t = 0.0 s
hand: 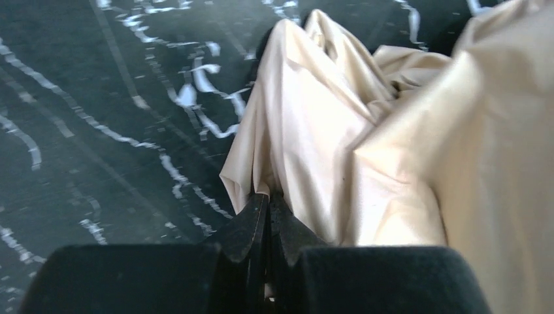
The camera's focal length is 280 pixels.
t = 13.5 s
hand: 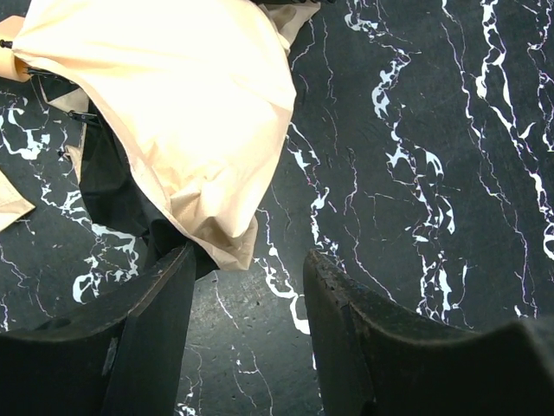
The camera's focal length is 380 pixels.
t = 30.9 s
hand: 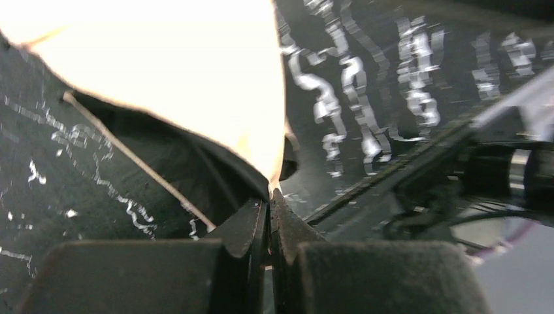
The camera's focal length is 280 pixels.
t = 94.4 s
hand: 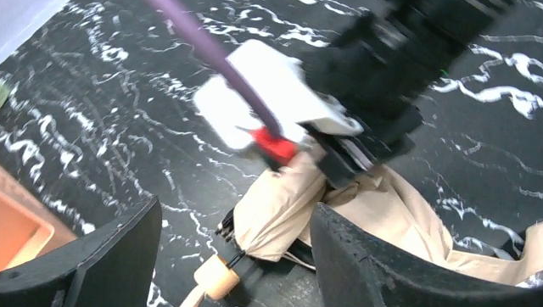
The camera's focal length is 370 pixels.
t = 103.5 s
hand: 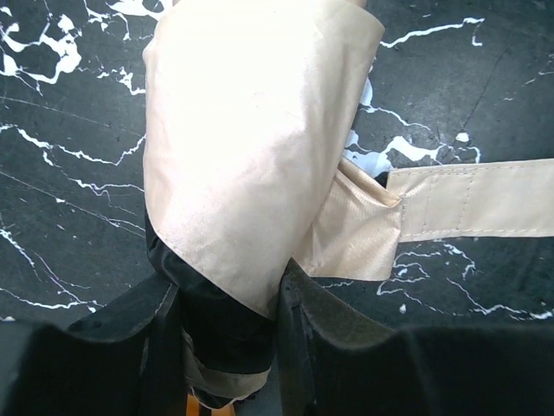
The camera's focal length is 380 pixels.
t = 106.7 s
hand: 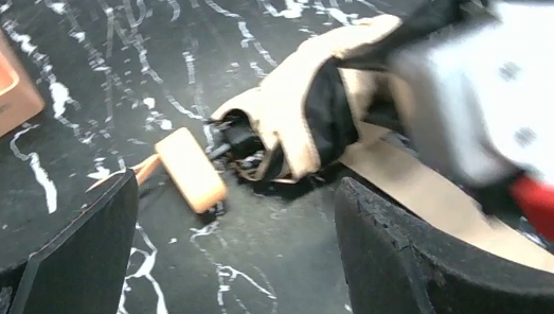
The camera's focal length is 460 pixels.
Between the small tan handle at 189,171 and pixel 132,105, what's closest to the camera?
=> The small tan handle at 189,171
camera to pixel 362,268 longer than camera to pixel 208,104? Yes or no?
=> No
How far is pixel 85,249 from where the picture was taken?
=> Around 0.100 meters
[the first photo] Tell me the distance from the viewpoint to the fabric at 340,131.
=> Around 0.127 meters
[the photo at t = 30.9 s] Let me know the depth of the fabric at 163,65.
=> Around 0.208 meters
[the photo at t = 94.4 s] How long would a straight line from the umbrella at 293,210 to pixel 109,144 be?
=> Around 0.250 meters
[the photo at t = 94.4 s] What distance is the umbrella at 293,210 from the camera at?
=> Around 0.279 meters
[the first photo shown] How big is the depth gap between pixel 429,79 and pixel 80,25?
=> Around 0.026 meters
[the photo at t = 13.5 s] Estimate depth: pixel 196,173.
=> Around 0.150 meters
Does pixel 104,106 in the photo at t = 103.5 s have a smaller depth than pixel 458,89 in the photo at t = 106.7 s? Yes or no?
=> No
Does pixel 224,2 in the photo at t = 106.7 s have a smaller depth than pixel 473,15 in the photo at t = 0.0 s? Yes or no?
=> No
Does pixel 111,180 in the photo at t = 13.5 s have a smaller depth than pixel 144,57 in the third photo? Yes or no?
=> Yes
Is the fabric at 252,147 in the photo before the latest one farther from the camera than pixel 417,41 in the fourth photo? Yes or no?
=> No
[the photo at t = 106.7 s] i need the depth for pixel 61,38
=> Around 0.340 meters
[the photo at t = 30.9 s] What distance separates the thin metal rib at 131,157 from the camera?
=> Around 0.206 meters
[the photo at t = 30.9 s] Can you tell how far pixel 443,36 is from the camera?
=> Around 0.294 meters
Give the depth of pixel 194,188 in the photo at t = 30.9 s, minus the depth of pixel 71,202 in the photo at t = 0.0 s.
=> 0.090 meters
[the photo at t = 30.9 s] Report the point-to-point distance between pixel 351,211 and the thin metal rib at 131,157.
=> Around 0.195 meters
